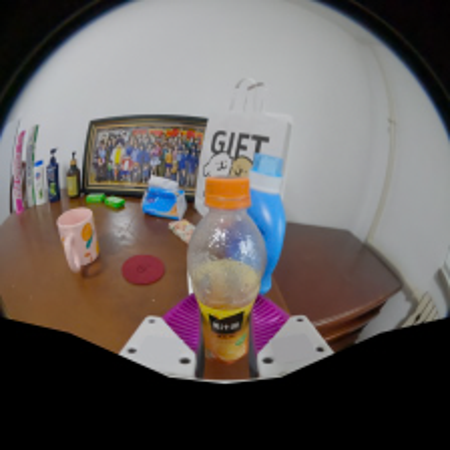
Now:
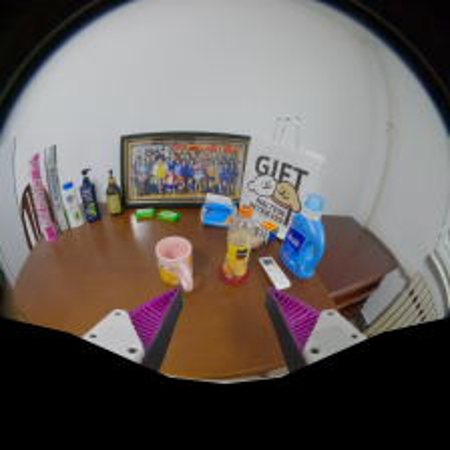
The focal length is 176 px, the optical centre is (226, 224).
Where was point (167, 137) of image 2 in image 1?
[130, 121]
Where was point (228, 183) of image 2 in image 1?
[187, 173]
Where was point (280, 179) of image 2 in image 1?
[236, 155]
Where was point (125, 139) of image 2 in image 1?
[93, 124]
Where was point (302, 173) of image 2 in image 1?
[261, 141]
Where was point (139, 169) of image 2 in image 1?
[100, 154]
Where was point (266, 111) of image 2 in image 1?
[239, 95]
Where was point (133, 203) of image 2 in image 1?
[91, 189]
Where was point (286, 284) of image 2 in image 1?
hidden
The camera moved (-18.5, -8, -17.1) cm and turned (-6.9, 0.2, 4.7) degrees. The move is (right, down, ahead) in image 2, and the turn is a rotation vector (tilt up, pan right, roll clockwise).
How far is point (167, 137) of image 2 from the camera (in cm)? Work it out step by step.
Same point in image 1: (130, 121)
Lens distortion: too large to triangulate
Depth ≈ 67.2 cm
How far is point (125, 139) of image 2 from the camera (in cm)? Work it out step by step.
Same point in image 1: (93, 124)
Lens distortion: too large to triangulate
Depth ≈ 61.8 cm
